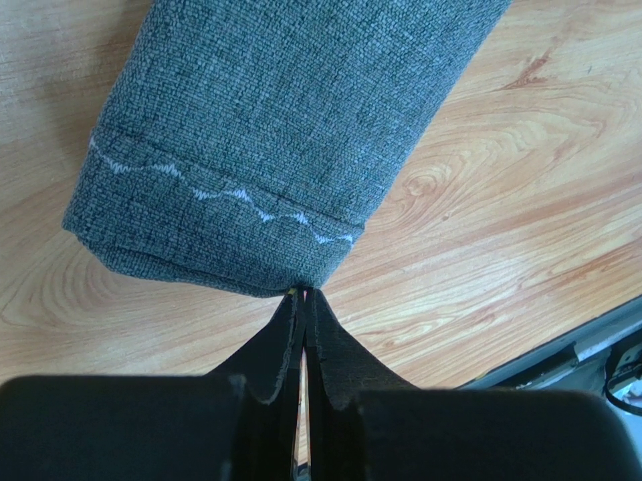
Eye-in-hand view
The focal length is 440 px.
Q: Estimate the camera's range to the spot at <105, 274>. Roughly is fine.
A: about 14 centimetres
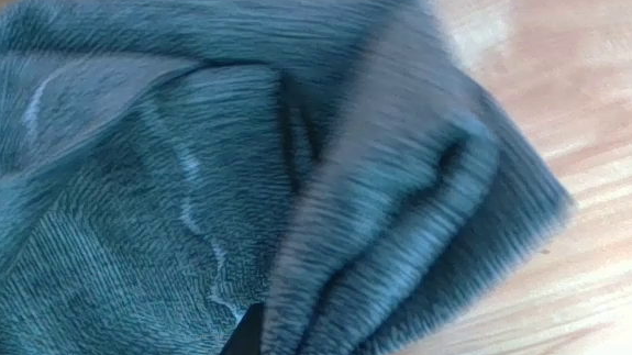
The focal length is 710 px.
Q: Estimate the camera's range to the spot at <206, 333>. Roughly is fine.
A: about 17 centimetres
